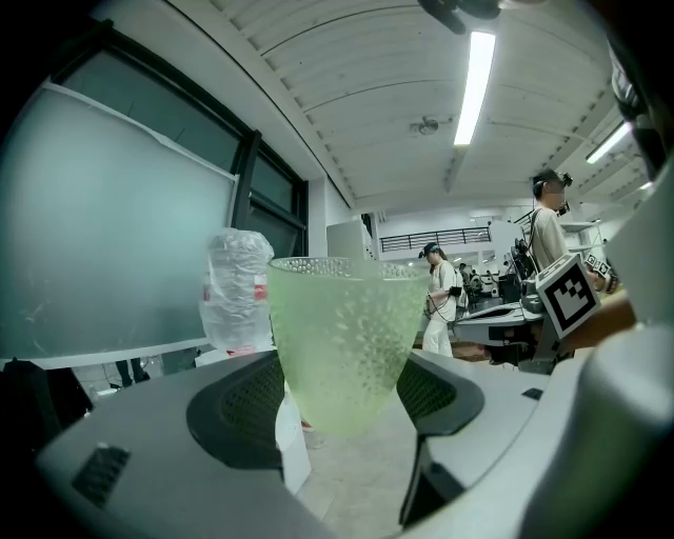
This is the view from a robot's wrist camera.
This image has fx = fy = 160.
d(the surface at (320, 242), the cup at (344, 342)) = 1.85 m
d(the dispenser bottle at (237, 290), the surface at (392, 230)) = 7.50 m
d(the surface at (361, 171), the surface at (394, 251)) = 5.18 m
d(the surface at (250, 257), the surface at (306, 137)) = 1.73 m
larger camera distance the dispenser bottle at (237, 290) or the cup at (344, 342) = the dispenser bottle
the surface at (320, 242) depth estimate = 1.85 m
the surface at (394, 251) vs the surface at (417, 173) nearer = the surface at (417, 173)
